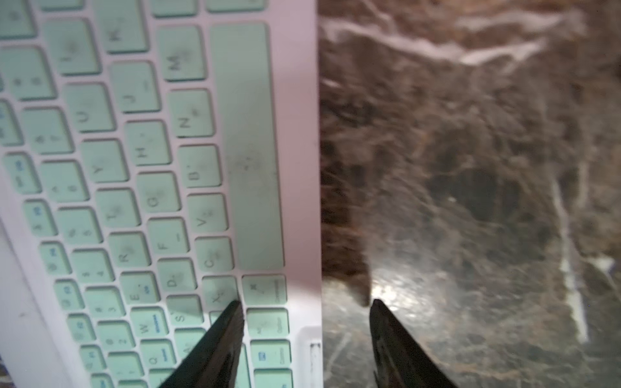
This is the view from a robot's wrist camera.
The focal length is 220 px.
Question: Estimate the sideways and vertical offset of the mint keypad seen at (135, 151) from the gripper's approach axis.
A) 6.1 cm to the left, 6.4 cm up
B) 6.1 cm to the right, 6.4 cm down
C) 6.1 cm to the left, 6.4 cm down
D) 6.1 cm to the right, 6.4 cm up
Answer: A

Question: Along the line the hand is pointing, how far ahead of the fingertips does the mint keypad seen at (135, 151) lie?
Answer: 1.3 cm

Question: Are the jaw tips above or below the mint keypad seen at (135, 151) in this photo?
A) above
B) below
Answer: B

